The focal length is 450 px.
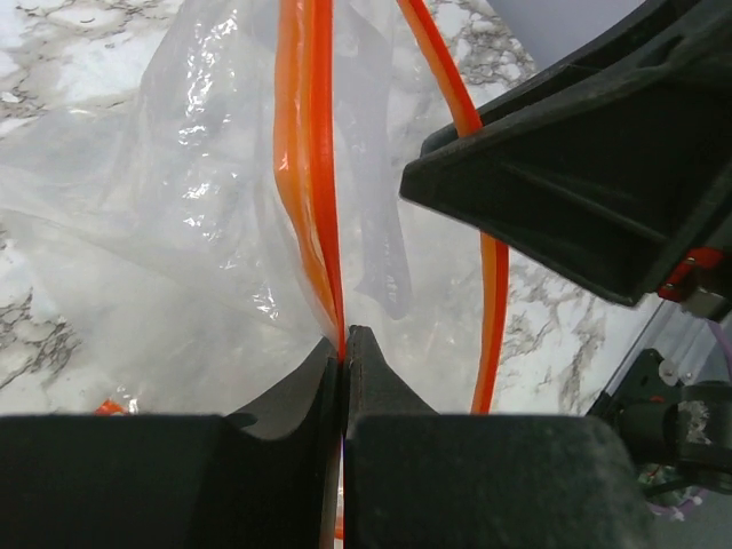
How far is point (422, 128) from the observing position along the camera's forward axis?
48.4 cm

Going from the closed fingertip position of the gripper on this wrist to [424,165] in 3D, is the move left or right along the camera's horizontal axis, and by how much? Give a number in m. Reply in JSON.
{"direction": "right", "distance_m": 0.025}

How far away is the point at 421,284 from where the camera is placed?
44.1 centimetres

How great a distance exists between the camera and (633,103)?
0.108m

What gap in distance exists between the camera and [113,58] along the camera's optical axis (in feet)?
1.263

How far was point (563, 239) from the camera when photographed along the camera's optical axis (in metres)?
0.137

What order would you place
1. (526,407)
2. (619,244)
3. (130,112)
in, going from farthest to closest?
(526,407)
(130,112)
(619,244)

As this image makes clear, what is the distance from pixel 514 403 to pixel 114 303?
0.372 meters

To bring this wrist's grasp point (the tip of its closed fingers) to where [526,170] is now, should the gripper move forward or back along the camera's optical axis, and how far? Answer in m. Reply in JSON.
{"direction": "back", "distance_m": 0.021}

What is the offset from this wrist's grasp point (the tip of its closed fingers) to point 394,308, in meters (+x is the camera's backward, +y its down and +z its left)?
(-0.276, 0.008, -0.030)

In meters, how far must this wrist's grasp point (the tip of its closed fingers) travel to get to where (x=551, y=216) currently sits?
0.074

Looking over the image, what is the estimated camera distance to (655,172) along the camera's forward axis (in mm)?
115

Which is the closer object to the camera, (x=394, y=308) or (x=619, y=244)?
(x=619, y=244)

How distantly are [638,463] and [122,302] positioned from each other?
1.668ft

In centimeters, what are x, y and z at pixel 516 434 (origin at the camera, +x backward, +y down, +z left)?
(-3.2, 1.1, -1.1)

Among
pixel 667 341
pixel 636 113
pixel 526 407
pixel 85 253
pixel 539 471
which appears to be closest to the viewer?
pixel 539 471

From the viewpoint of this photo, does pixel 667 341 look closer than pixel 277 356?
No

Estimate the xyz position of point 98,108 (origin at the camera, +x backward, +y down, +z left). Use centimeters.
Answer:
(-37.2, -14.5, 22.7)

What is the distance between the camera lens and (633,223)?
0.119 meters

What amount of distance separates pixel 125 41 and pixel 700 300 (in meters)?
0.463

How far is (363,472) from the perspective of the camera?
32mm

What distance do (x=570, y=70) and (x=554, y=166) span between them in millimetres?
30

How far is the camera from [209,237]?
38.0cm

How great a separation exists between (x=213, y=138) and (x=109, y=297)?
163 mm

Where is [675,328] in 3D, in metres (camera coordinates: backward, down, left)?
(-0.548, 0.060, -0.377)

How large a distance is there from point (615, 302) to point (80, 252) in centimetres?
36.6

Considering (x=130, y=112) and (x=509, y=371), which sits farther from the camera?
(x=509, y=371)
